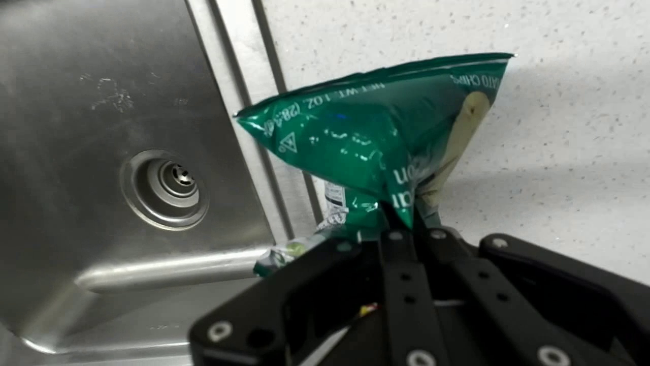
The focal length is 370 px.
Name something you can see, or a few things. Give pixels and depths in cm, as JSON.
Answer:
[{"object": "steel double-basin sink", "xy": [91, 117], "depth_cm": 43.9}, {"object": "packet", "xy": [350, 132], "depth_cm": 12.4}]

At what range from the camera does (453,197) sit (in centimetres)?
29.4

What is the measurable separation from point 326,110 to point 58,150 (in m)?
0.469

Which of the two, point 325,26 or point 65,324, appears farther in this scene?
point 65,324

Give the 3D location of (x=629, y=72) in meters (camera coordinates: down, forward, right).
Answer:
(-0.072, 0.240, 0.194)

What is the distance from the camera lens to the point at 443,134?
132 millimetres

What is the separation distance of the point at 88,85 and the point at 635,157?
52.0 cm

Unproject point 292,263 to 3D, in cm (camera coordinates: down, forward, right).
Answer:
(2.4, 11.4, -1.1)

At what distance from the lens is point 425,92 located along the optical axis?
0.132 metres

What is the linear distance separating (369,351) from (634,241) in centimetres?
31.2

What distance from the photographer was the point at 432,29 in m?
0.242

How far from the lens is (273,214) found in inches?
12.58

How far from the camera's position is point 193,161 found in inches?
17.87

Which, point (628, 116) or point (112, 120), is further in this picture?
point (112, 120)

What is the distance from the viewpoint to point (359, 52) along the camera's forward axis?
254 millimetres

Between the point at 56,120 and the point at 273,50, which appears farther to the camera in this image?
the point at 56,120

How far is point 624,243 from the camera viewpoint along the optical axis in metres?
0.294

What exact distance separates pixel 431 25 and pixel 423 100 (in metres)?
0.137
